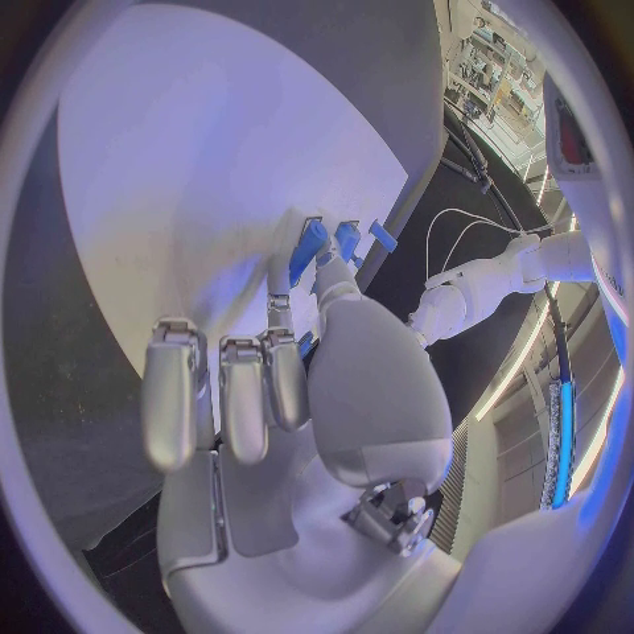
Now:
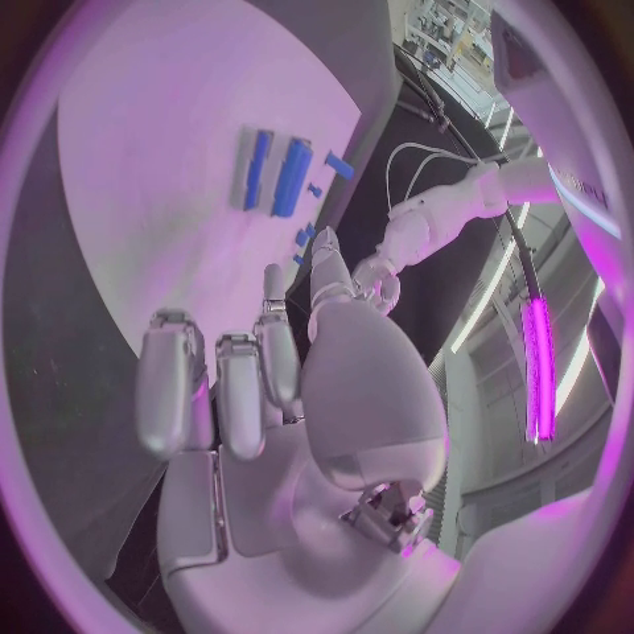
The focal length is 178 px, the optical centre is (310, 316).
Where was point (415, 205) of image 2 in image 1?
[453, 277]
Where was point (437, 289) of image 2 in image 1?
[468, 358]
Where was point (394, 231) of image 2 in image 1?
[429, 304]
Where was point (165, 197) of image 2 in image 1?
[203, 279]
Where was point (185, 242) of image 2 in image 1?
[221, 316]
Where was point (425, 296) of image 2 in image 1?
[455, 364]
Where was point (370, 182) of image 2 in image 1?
[409, 243]
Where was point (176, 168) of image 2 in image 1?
[215, 253]
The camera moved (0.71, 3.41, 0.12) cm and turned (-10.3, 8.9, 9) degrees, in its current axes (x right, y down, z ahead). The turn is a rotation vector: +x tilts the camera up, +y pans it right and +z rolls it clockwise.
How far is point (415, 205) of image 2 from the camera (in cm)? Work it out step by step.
In image 1: (453, 277)
Lens distortion: too large to triangulate
Estimated depth ≈ 33.4 cm
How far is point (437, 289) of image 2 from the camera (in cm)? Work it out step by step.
In image 1: (468, 358)
Lens distortion: too large to triangulate
Estimated depth ≈ 88.4 cm
